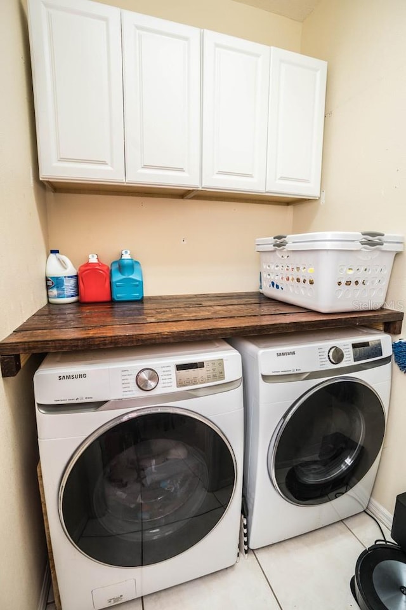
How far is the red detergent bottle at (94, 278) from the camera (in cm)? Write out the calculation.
Edge pixels: (92, 254), (95, 303)
Real span ~ 25.7 cm
Span in pixels = sqrt((95 - 92)**2 + (303 - 254)**2) = 49 px
Focal length ~ 290 px
Distance = focal length * real span / span in pixels = 290 * 25.7 / 49 = 152.1 cm
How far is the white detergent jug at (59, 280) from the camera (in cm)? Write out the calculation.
Edge pixels: (57, 249), (60, 304)
Real span ~ 27.0 cm
Span in pixels = sqrt((60 - 57)**2 + (304 - 249)**2) = 55 px
Distance = focal length * real span / span in pixels = 290 * 27.0 / 55 = 142.4 cm
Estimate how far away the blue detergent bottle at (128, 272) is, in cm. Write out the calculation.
Edge pixels: (125, 249), (128, 302)
Real span ~ 28.3 cm
Span in pixels = sqrt((128 - 125)**2 + (302 - 249)**2) = 53 px
Distance = focal length * real span / span in pixels = 290 * 28.3 / 53 = 154.8 cm
